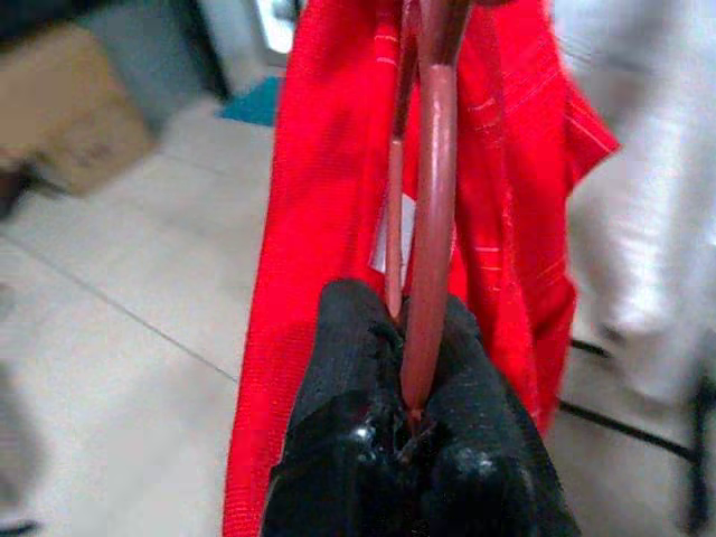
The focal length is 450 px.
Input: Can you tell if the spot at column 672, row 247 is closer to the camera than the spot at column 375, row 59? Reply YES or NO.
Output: NO
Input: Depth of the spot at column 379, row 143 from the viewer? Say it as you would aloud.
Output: thirteen centimetres
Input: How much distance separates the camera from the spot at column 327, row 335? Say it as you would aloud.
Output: seven centimetres
